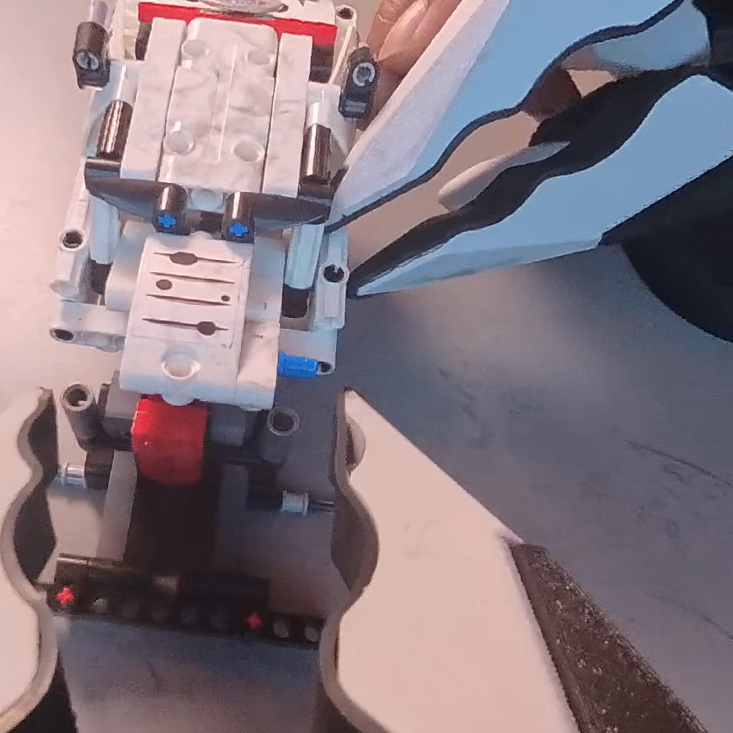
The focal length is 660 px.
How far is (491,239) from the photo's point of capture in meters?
0.18

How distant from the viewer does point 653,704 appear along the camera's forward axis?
7.6cm

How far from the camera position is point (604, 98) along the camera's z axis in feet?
0.67

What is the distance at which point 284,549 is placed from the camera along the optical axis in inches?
7.46

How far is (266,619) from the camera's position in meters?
0.16

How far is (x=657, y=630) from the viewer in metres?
0.21

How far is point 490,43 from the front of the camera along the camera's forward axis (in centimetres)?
16.7

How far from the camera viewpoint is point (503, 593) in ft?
0.29

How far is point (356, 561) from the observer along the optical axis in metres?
0.11
